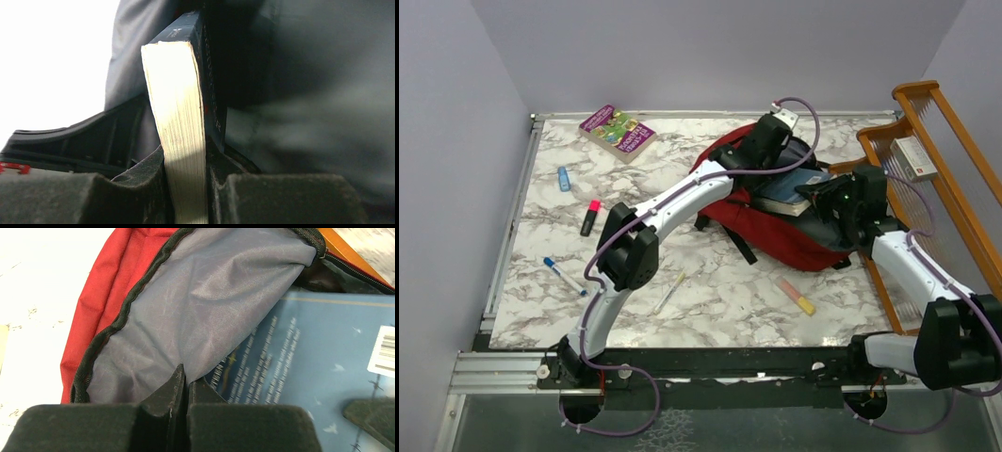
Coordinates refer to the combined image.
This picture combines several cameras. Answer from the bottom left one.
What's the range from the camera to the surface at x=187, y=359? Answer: roughly 0.13 metres
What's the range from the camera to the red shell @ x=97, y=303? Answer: roughly 0.29 metres
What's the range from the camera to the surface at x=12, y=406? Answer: roughly 0.34 metres
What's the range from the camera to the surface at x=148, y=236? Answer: roughly 0.30 metres
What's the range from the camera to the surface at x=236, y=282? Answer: roughly 0.14 metres
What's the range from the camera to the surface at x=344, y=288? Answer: roughly 0.16 metres
